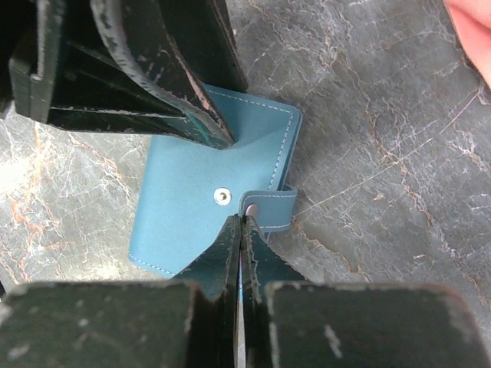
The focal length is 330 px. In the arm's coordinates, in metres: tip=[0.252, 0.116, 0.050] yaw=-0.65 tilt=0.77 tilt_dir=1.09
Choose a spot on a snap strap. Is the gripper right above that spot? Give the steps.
Snap strap: at (270, 208)
Spot straight below the gripper: (254, 204)
Offset right in the image ≈ 0.012 m
Offset up in the image ≈ 0.004 m
Image right, in the arm's axes = (cos(yaw), sin(yaw)) = (cos(-0.65), sin(-0.65)) = (0.796, -0.605)
Image up, in the arm's axes = (-sin(yaw), cos(yaw)) = (0.605, 0.796)
Move = offset right × image right + offset up × image up = 0.012 × (0.796, -0.605) + 0.004 × (0.605, 0.796) = (0.012, -0.004) m
New position = tip + move = (0.252, 0.116) + (0.012, -0.004) = (0.264, 0.112) m
Distance to move = √(0.012² + (-0.004)²) = 0.013 m
Lined up (within 0.02 m)? 0.013 < 0.02, so yes
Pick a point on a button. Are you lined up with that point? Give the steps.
Button: at (222, 198)
Spot straight below the gripper: (254, 204)
Offset right in the image ≈ -0.013 m
Offset up in the image ≈ 0.008 m
Image right, in the arm's axes = (cos(yaw), sin(yaw)) = (cos(-0.65), sin(-0.65)) = (0.796, -0.605)
Image up, in the arm's axes = (-sin(yaw), cos(yaw)) = (0.605, 0.796)
Move = offset right × image right + offset up × image up = -0.013 × (0.796, -0.605) + 0.008 × (0.605, 0.796) = (-0.006, 0.014) m
New position = tip + move = (0.252, 0.116) + (-0.006, 0.014) = (0.246, 0.130) m
Distance to move = √((-0.006)² + 0.014²) = 0.015 m
Lined up (within 0.02 m)? 0.015 < 0.02, so yes
